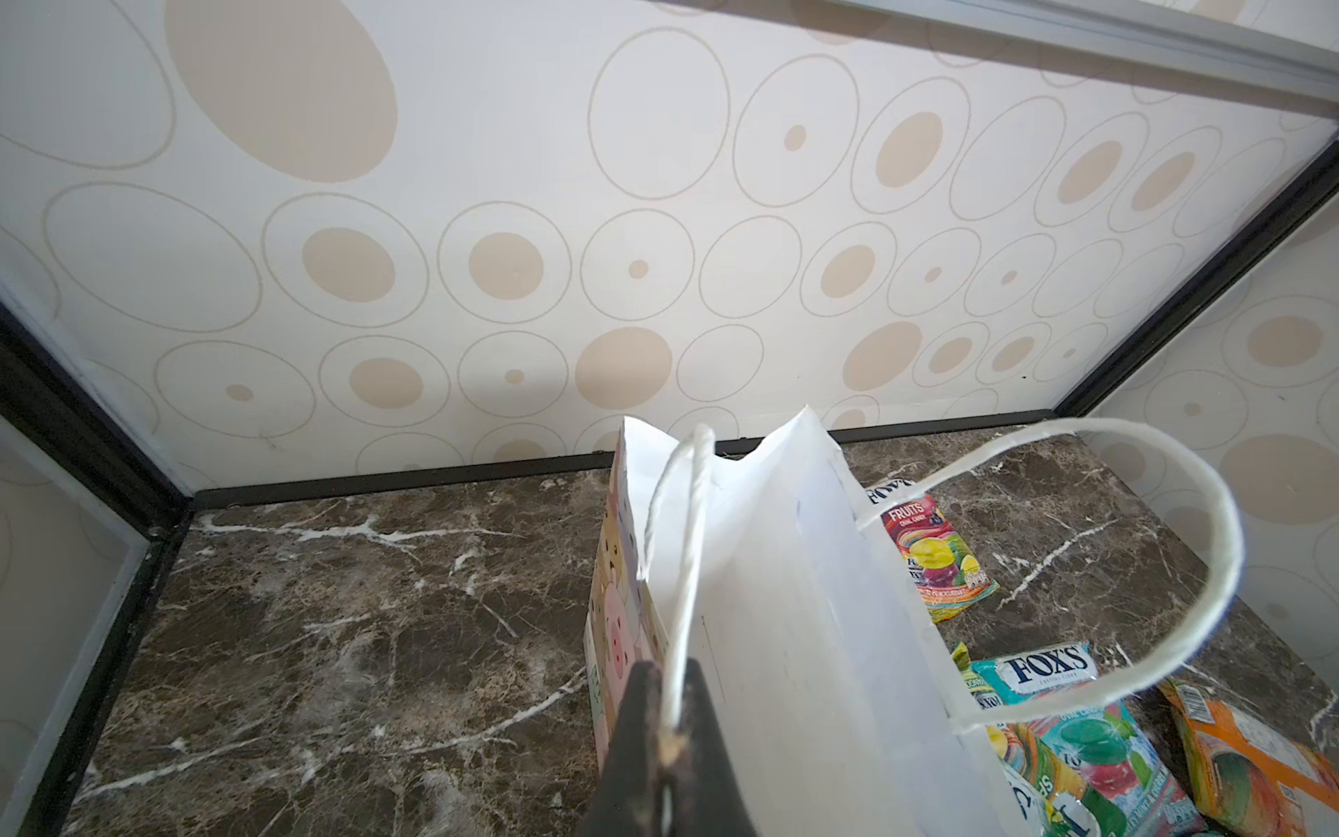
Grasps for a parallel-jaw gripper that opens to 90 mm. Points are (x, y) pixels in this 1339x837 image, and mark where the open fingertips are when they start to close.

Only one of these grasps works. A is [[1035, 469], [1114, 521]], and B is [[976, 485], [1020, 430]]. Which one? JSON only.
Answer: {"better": "B", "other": "finger_hits_object"}

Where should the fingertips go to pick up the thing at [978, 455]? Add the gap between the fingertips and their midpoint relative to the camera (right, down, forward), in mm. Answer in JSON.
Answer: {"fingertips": [[990, 405], [1054, 472]], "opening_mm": 59, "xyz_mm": [257, 12, 336]}

